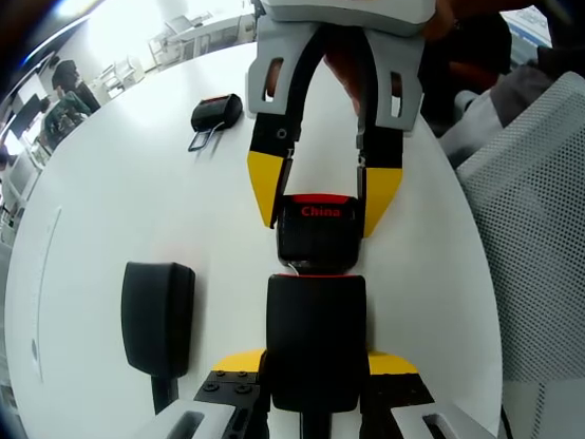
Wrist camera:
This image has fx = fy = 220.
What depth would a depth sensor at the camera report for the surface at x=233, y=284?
That's 136 mm.
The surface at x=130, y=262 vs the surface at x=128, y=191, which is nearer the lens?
The surface at x=130, y=262, it seems.
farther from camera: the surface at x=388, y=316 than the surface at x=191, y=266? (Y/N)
N.
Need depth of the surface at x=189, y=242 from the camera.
154 mm.
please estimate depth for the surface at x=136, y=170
Approximately 204 mm.
